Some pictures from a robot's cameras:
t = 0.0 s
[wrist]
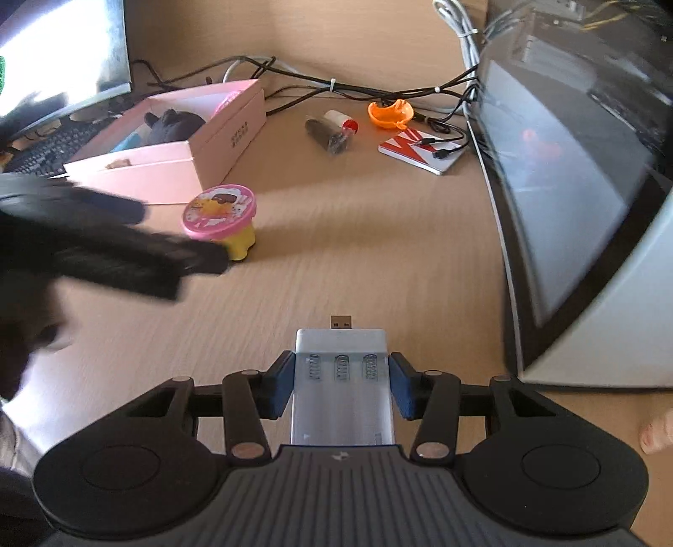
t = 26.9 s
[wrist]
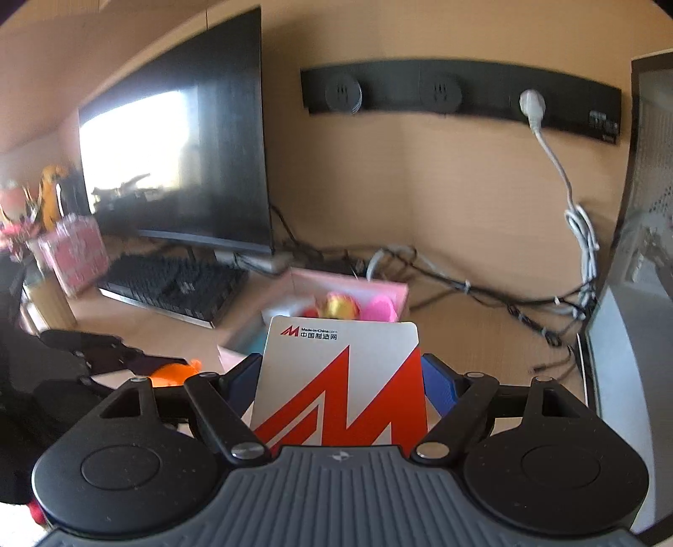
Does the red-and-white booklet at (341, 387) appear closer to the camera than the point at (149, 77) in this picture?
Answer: Yes
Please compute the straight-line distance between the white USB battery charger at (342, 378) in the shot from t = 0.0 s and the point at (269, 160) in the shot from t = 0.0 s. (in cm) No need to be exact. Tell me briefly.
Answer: Just about 28 centimeters.
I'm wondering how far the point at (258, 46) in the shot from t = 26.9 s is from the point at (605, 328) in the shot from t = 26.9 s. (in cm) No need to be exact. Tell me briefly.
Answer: Approximately 62 centimeters.
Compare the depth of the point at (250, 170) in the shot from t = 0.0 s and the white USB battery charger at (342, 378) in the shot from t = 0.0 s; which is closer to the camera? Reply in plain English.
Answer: The white USB battery charger at (342, 378) in the shot from t = 0.0 s, by the look of it.
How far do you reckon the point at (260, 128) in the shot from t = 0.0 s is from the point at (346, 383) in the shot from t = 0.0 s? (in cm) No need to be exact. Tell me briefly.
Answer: roughly 37 centimeters
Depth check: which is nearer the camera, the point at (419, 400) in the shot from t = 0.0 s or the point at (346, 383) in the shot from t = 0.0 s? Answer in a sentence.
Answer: I'd say the point at (419, 400) in the shot from t = 0.0 s.
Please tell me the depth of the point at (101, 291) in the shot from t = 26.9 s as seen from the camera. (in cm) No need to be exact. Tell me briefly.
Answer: Approximately 62 centimeters.
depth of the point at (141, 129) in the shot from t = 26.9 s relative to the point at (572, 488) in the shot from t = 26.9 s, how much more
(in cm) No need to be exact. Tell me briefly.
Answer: Roughly 47 centimeters.
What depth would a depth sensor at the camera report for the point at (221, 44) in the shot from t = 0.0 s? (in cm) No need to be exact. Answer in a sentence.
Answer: I'd say 39 centimeters.
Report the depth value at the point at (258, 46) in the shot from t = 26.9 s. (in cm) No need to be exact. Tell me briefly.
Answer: About 35 centimeters from the camera.
